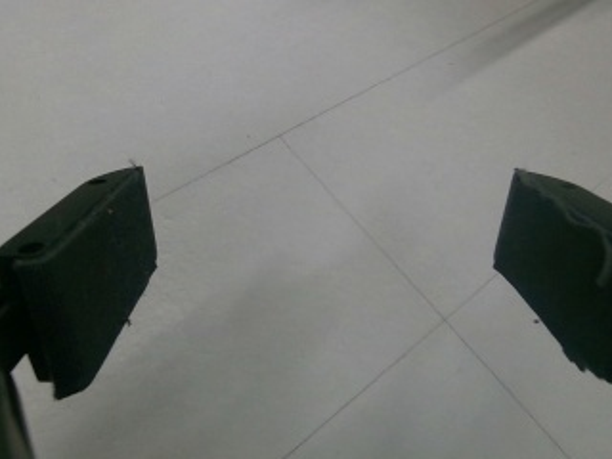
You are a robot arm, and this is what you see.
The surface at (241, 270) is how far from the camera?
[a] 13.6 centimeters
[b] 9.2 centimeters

[a] 13.6 centimeters

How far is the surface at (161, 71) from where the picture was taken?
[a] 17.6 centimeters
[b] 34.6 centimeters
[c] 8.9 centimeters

[a] 17.6 centimeters

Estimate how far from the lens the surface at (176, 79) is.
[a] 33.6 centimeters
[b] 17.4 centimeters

[b] 17.4 centimeters

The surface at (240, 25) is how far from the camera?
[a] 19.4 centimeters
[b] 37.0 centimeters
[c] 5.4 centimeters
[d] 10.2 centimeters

[a] 19.4 centimeters

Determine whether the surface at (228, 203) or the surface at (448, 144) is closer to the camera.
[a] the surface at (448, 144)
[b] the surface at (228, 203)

[b] the surface at (228, 203)

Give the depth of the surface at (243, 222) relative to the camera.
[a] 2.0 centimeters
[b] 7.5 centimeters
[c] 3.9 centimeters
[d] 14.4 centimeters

[d] 14.4 centimeters

